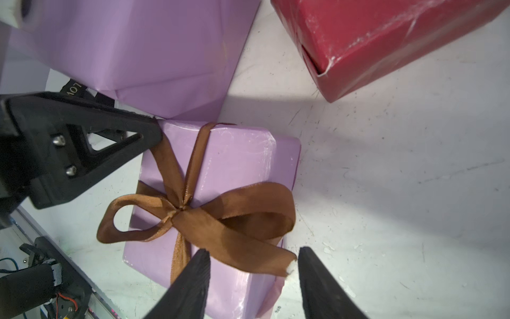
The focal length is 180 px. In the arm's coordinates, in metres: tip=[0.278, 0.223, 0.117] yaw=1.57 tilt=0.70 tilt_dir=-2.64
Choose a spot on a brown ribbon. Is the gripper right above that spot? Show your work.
Brown ribbon: at (238, 226)
Where the gripper would land: (265, 245)
Gap right in the image: about -0.020 m
Gap up in the image: about 0.009 m
Image right, in the arm's axes = (cos(yaw), sin(yaw)) = (cos(1.57), sin(1.57)) = (0.001, 1.000)
Image up, in the arm's axes = (-sin(yaw), cos(yaw)) = (-1.000, 0.001)
Move = gap right * image right + gap up * image up = -0.020 * (0.001, 1.000) + 0.009 * (-1.000, 0.001) = (-0.009, -0.020) m
Goal = tip + move = (0.278, 0.223) + (-0.009, -0.020) = (0.269, 0.203) m
Distance to move = sqrt((-0.009)^2 + (-0.020)^2) = 0.022 m
Lined up (within 0.02 m)? 0.022 >= 0.02, so no
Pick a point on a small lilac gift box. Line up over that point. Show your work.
Small lilac gift box: at (248, 156)
Where the gripper would land: (265, 245)
Gap right in the image: about -0.013 m
Gap up in the image: about 0.054 m
Image right, in the arm's axes = (cos(yaw), sin(yaw)) = (cos(1.57), sin(1.57)) = (0.001, 1.000)
Image up, in the arm's axes = (-sin(yaw), cos(yaw)) = (-1.000, 0.001)
Move = gap right * image right + gap up * image up = -0.013 * (0.001, 1.000) + 0.054 * (-1.000, 0.001) = (-0.054, -0.013) m
Goal = tip + move = (0.278, 0.223) + (-0.054, -0.013) = (0.224, 0.210) m
Distance to move = sqrt((-0.054)^2 + (-0.013)^2) = 0.056 m
Lined up to begin with (within 0.02 m)? 0.056 >= 0.02, so no
